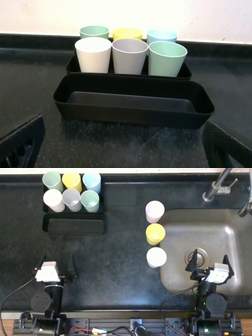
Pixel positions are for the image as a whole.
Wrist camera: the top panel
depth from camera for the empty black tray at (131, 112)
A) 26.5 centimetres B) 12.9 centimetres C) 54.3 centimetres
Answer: A
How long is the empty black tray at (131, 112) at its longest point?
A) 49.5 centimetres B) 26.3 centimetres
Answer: B
